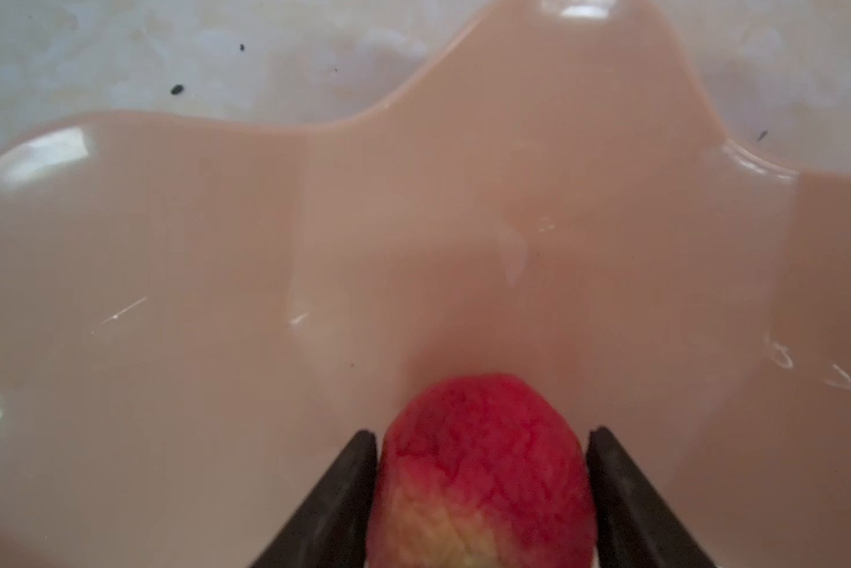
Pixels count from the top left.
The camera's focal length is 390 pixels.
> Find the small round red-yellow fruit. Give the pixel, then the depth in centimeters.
[483, 475], 7.1cm
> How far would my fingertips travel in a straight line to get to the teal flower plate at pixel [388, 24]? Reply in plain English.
No teal flower plate in view, so I can't say.
